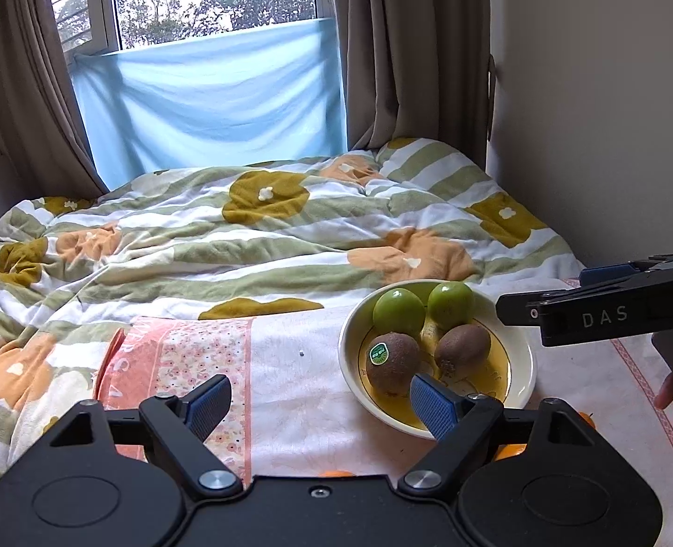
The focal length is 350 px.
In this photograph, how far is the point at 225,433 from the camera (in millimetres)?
287

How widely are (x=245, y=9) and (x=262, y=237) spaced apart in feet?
3.48

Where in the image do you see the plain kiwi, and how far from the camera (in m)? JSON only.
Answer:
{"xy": [462, 347], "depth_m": 0.307}

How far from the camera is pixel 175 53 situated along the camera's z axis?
1126 millimetres

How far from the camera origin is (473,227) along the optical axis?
841mm

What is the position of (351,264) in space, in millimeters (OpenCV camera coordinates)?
(32, -19, 749)

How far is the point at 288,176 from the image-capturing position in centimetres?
101.2

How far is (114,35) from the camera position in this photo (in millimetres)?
997

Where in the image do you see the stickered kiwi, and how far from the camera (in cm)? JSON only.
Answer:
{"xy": [394, 361], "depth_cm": 29.6}

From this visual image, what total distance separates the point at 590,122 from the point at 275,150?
1246 mm

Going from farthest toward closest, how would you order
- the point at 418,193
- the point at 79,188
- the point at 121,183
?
the point at 121,183, the point at 79,188, the point at 418,193

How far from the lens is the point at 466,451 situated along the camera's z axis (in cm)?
6.9

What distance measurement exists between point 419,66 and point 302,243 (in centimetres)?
83.1

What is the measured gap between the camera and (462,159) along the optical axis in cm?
108.2

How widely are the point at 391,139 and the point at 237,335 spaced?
3.626 feet

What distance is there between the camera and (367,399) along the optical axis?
0.28 metres

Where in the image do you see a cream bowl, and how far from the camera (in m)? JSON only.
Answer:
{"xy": [519, 374], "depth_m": 0.305}

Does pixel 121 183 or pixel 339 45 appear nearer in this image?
pixel 339 45

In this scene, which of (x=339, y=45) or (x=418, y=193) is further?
(x=339, y=45)

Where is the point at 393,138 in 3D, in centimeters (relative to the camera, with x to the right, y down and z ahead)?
(21.8, -51.5, 124.8)
